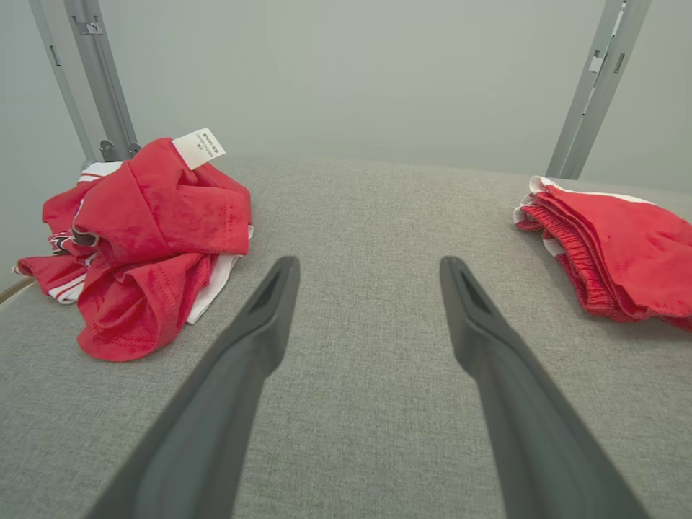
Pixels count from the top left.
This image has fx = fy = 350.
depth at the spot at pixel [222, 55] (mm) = 700
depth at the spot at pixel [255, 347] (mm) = 77
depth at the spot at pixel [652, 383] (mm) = 207
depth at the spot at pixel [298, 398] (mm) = 204
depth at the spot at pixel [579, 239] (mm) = 259
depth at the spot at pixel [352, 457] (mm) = 183
